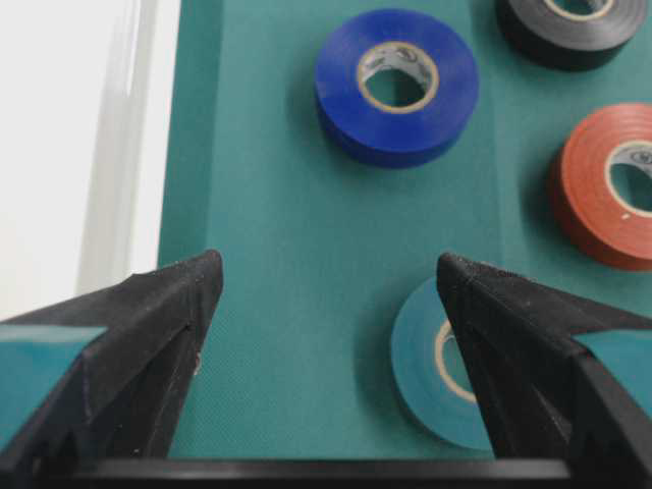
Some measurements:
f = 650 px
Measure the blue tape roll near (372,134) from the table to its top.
0.8 inches
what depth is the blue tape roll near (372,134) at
11.1 inches
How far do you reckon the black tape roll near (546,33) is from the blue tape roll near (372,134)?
3.9 inches
